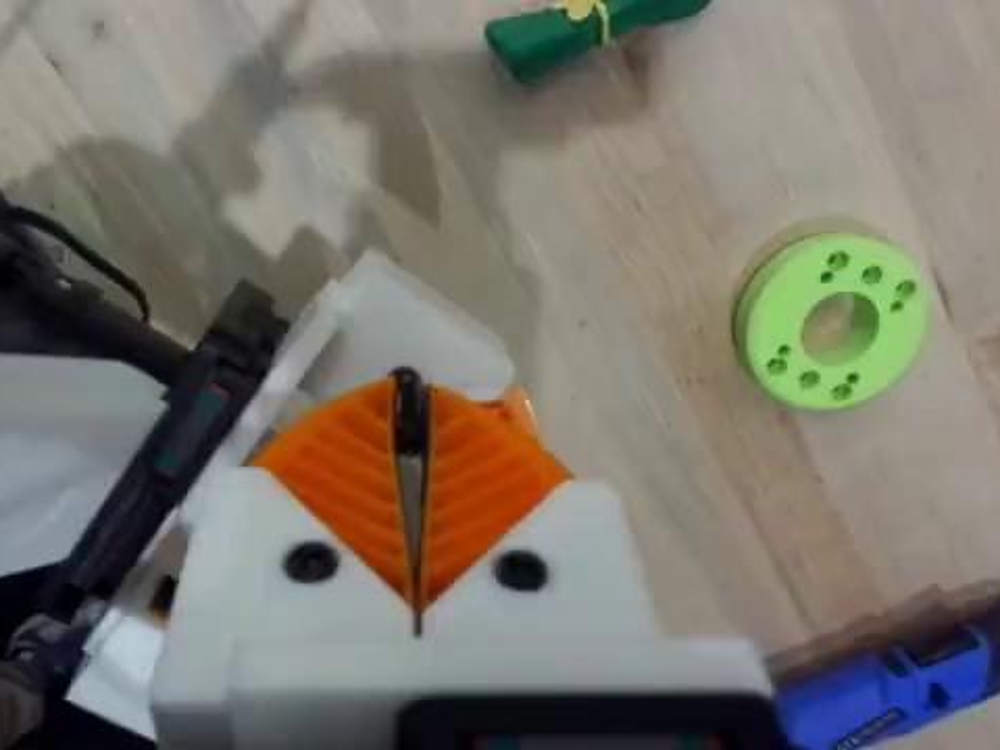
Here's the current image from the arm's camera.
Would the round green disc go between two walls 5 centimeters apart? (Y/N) N
